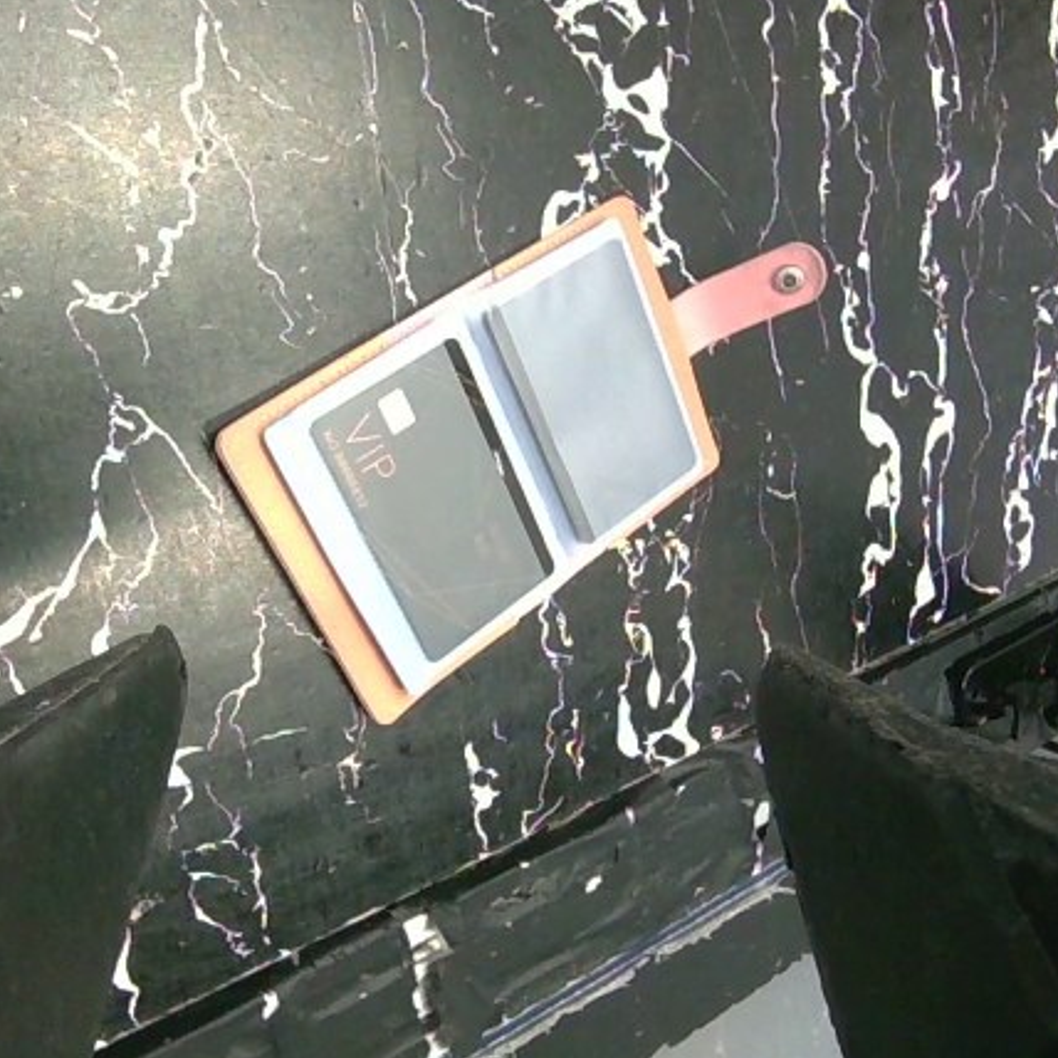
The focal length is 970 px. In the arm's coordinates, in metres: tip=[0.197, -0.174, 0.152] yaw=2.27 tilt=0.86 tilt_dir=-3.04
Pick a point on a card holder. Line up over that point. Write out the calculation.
Card holder: at (436, 478)
Where the gripper would land: (196, 520)
Error right in the picture ≈ 0.069 m
Error up in the picture ≈ 0.007 m
Picture right, in the arm's axes = (cos(yaw), sin(yaw)) = (cos(2.27), sin(2.27)) = (-0.644, 0.765)
Picture up, in the arm's axes = (-sin(yaw), cos(yaw)) = (-0.765, -0.644)
Move = error right × picture right + error up × picture up = 0.069 × (-0.644, 0.765) + 0.007 × (-0.765, -0.644) = (-0.050, 0.048) m
Goal = tip + move = (0.197, -0.174) + (-0.050, 0.048) = (0.147, -0.126) m
Distance to move = √((-0.050)² + 0.048²) = 0.069 m
Lined up before moving (within 0.02 m)? 0.069 ≥ 0.02, so no
